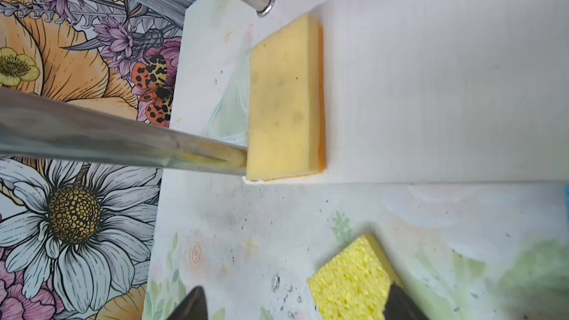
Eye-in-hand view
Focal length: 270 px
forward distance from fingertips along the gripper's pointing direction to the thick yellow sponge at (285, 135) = 121mm
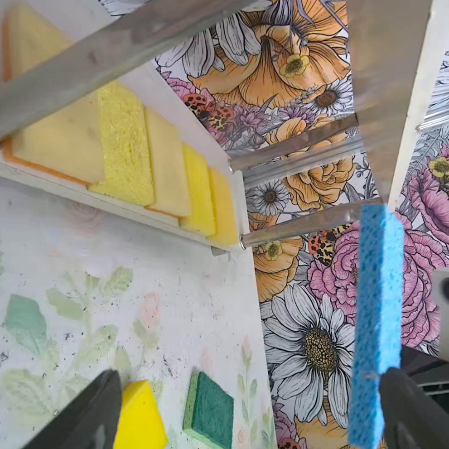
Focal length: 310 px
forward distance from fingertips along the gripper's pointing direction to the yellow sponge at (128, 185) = 216mm
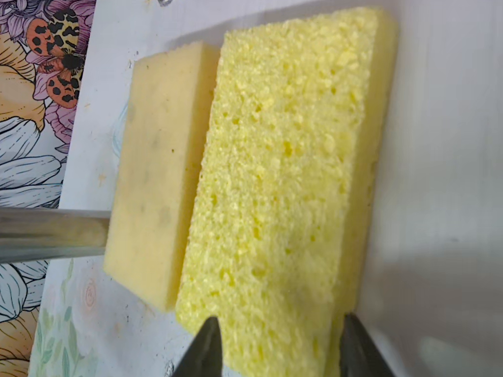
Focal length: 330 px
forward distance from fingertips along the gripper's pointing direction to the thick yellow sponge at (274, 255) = 24mm
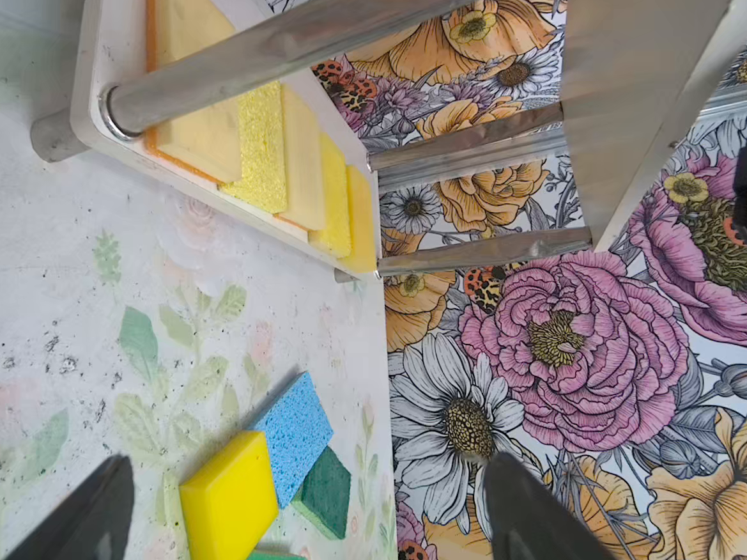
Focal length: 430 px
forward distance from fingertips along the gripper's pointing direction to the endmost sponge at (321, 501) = 238mm
